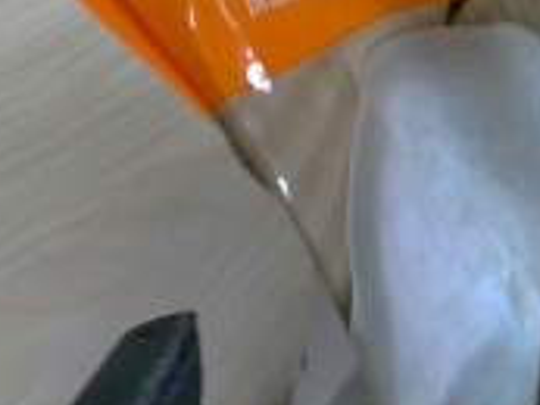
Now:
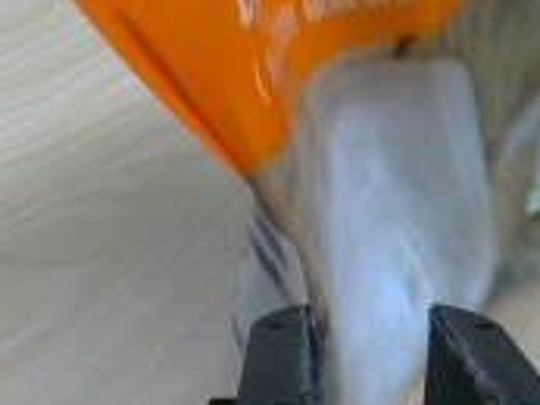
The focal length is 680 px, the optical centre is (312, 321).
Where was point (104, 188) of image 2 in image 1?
[110, 205]
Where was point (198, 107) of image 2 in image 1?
moved
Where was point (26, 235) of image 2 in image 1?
[18, 273]
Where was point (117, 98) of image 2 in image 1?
[121, 87]
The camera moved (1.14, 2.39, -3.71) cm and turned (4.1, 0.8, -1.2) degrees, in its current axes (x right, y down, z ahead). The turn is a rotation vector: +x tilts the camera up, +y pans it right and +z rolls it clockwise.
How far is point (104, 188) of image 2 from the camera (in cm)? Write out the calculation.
Same point in image 1: (110, 205)
Lens distortion: small
Without the rotation = (110, 205) rotated by (-4.1, -0.8, 1.2) degrees = (104, 250)
Disparity in y = 250 - 188 = 62 px
Pixels from centre = 250 - 321 = -71 px
Depth = (focal length * move down - pixels from centre * move ahead) / disparity = (680 * 2.39 - (-71) * (-3.71)) / 62 = (1625.2 - 263.41) / 62 = 1361.79 / 62 = 22.0 cm
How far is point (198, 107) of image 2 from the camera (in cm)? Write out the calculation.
Same point in image 1: it moved, so can't triangulate
Depth ~ 11.2 cm
